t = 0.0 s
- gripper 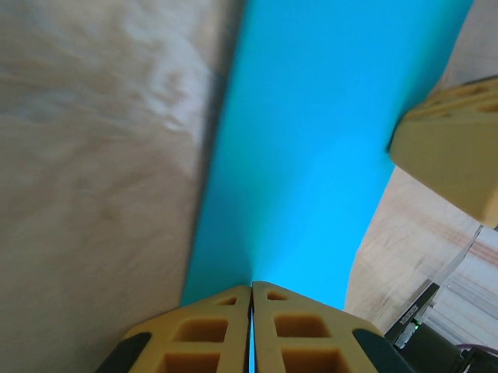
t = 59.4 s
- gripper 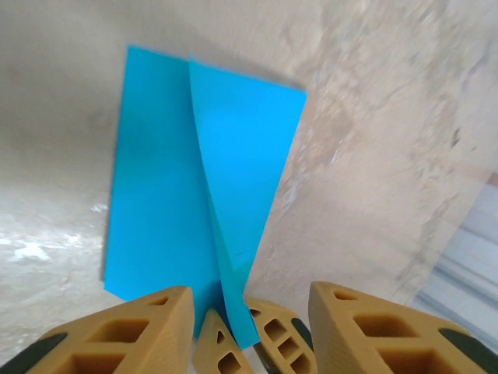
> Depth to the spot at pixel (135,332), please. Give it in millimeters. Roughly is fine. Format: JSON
{"estimate_mm": 73}
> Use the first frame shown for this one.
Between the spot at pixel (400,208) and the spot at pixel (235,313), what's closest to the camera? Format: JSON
{"estimate": "spot at pixel (235,313)"}
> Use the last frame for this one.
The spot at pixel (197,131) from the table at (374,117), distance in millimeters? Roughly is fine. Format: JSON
{"estimate_mm": 152}
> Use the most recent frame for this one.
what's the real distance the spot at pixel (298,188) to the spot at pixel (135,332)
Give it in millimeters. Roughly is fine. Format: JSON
{"estimate_mm": 146}
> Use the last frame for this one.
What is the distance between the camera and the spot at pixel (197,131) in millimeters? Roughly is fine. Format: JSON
{"estimate_mm": 127}
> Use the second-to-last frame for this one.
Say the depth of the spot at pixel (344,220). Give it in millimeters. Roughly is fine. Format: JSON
{"estimate_mm": 116}
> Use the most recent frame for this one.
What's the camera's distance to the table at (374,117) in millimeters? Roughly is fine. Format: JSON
{"estimate_mm": 223}
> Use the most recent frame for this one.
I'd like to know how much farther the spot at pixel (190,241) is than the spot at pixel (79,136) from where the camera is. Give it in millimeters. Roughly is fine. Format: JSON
{"estimate_mm": 48}
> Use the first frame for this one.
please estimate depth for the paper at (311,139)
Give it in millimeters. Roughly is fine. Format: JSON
{"estimate_mm": 79}
